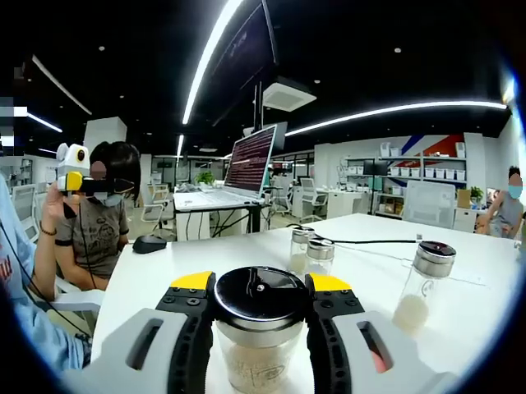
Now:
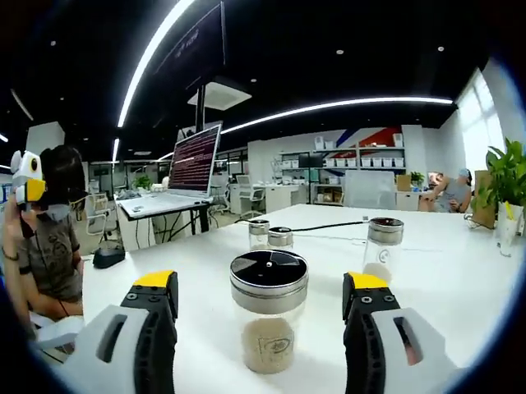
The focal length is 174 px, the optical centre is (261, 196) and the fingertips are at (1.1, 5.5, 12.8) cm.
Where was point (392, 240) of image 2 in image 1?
[438, 273]
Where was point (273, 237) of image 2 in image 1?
[312, 249]
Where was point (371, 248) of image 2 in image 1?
[411, 277]
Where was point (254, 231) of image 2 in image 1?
[297, 239]
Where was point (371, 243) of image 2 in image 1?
[414, 272]
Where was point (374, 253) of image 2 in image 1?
[417, 283]
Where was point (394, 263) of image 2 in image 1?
[435, 297]
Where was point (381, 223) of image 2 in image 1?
[430, 250]
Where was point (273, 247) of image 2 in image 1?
[311, 259]
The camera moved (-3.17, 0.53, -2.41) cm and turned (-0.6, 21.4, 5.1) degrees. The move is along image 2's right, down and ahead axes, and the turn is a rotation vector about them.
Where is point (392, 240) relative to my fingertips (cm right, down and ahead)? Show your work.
Same point in image 1: (438, 273)
Lens distortion: too large to triangulate
Depth by eye ~ 16.9 cm
Right of the camera ~ 16.6 cm
Down from the camera ~ 5.6 cm
From the fingertips = (right, down, depth) - fingertips = (16.6, 5.6, 16.9) - (1.1, 5.5, 12.8) = (15.5, 0.1, 4.1) cm
Would the fingertips close on that exact spot? no
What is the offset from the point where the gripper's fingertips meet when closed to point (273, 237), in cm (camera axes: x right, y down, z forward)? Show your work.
Same point in image 1: (312, 249)
Lens distortion: too large to triangulate
Depth by eye ~ 29.3 cm
Right of the camera ~ 2.0 cm
Down from the camera ~ 7.2 cm
From the fingertips = (right, down, depth) - fingertips = (2.0, 7.2, 29.3) - (1.1, 5.5, 12.8) = (0.9, 1.7, 16.5) cm
Would the fingertips close on that exact spot? no
